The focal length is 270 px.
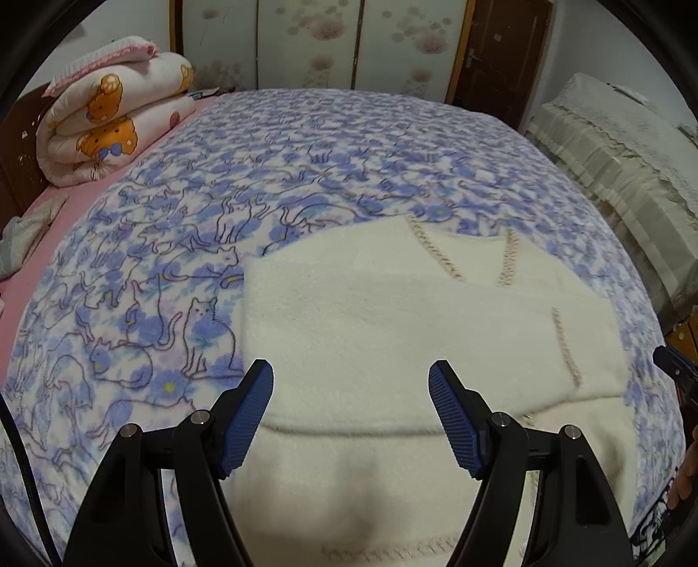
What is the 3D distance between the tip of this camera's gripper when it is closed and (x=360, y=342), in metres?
0.136

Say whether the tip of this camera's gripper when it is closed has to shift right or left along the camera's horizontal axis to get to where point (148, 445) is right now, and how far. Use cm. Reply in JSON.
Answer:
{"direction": "left", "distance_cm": 6.4}

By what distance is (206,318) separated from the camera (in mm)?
281

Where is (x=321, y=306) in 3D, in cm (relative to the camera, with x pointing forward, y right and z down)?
(28.6, -2.8, 1.1)

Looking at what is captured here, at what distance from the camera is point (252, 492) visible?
0.573 feet

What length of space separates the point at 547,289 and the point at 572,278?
0.095 m

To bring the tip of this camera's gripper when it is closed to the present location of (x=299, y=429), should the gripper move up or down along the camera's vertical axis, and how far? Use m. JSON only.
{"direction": "down", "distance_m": 0.082}

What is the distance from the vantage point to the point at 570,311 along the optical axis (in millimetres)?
316

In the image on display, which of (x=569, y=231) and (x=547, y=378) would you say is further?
(x=569, y=231)

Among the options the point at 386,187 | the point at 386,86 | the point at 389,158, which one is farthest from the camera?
the point at 386,86

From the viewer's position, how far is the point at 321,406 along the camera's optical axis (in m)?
0.224

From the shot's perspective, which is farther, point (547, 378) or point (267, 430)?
point (547, 378)

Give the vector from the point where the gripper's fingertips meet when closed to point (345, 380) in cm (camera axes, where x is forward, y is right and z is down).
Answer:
(10.9, -0.1, 4.3)

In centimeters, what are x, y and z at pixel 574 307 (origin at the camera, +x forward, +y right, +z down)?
(32.0, 36.7, 1.8)

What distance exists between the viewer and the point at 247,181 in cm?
45.3

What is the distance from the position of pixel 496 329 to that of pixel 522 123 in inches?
119.35

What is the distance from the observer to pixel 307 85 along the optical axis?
146.8 centimetres

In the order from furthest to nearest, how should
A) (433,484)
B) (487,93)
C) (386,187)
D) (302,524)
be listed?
(487,93)
(386,187)
(433,484)
(302,524)

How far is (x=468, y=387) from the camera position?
9.57 inches

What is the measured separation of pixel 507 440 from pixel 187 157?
0.739 meters

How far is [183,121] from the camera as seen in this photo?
729 millimetres

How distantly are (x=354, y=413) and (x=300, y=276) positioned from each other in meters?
0.165

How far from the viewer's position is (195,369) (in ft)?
0.797

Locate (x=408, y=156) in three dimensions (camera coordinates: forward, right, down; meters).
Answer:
(0.552, 0.141, -0.322)

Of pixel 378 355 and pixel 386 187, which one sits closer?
pixel 378 355

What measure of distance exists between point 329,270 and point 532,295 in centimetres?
29.1

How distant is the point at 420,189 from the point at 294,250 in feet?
0.907
